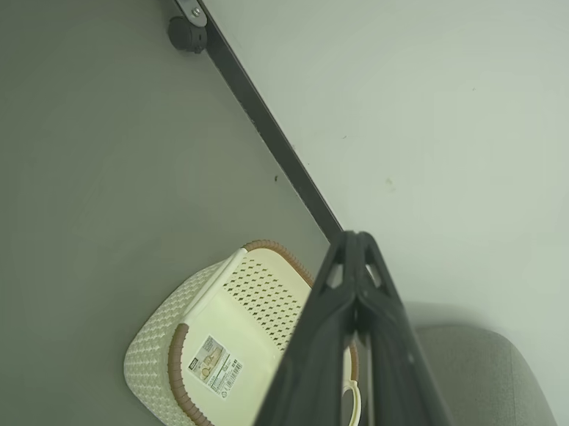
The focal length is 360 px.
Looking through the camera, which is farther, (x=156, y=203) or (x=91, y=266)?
(x=156, y=203)

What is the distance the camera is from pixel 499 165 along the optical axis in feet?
1.929

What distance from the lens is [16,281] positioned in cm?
41.8

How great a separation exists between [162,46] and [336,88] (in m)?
0.306

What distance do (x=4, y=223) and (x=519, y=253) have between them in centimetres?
80.3

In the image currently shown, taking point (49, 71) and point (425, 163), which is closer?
point (49, 71)

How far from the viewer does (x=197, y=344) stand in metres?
0.536

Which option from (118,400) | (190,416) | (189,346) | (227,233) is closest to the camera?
(190,416)

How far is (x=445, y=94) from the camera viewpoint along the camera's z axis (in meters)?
0.578

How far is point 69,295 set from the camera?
0.449 m

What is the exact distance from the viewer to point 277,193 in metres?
0.772

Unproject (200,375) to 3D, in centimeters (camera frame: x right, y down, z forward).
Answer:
(-12.0, 23.3, 52.5)

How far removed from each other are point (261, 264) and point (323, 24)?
0.418 metres

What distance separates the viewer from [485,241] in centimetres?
66.8

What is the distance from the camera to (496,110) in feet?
1.803

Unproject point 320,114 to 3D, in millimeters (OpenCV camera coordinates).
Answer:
(71, -192, 700)

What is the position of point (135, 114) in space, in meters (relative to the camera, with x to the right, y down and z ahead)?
(-0.220, -0.147, 0.584)

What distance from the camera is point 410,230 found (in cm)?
73.7

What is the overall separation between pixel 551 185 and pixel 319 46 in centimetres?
48.1

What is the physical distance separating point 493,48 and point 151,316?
636 millimetres

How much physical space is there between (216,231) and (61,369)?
0.284 m

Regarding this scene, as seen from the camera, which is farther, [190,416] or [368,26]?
[368,26]

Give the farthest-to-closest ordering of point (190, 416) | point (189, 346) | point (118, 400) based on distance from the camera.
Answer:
1. point (189, 346)
2. point (118, 400)
3. point (190, 416)
